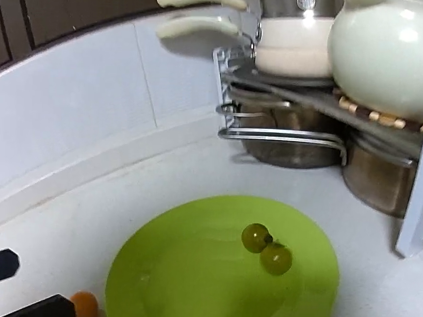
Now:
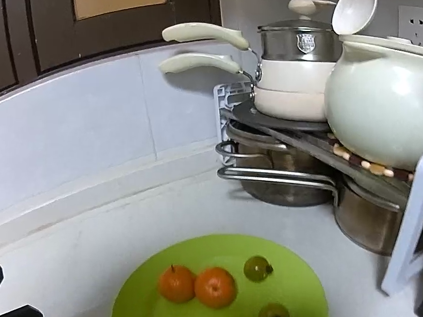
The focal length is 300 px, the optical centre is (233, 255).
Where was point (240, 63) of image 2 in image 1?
[239, 25]
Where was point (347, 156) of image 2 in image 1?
[353, 108]
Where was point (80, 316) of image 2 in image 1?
[76, 286]
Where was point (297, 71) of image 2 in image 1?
[297, 27]
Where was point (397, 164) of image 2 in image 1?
[407, 115]
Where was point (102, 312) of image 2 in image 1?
[99, 282]
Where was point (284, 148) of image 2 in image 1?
[287, 106]
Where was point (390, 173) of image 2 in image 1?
[401, 124]
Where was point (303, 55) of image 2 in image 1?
[303, 12]
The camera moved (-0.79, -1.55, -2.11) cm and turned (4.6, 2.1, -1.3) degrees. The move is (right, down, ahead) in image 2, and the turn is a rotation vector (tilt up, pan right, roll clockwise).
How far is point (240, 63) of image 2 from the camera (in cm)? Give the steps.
Same point in image 1: (239, 25)
Lens distortion: too large to triangulate
Estimated depth ≈ 46.3 cm
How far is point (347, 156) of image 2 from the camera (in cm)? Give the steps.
Same point in image 1: (353, 108)
Lens distortion: too large to triangulate
Estimated depth ≈ 28.9 cm
